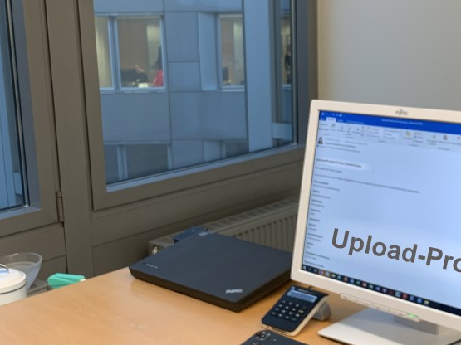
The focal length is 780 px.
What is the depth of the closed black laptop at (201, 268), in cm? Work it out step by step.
Edges: (129, 270), (291, 255)
Real size ~ 37.8 cm
Apparent size = sqrt((291 - 129)**2 + (270 - 255)**2) = 163 px
Depth = focal length * real size / apparent size = 780 * 37.8 / 163 = 180.9 cm
